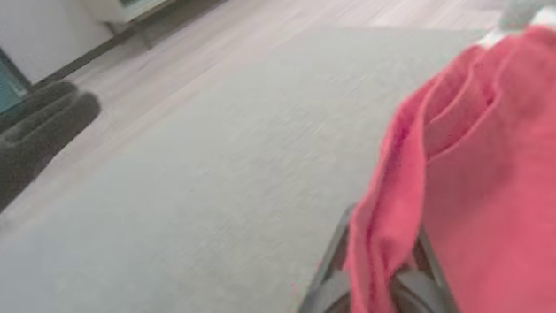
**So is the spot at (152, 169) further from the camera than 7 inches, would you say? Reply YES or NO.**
YES

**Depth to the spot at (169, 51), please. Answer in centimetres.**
Somewhere near 204.3 centimetres.

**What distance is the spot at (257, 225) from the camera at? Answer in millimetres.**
I'd estimate 304 millimetres.

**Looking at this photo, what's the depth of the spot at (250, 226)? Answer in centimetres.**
30.7 centimetres.

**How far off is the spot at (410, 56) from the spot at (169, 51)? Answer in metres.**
That's roughly 1.770 metres.

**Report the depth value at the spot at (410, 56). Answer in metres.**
0.407 metres from the camera.

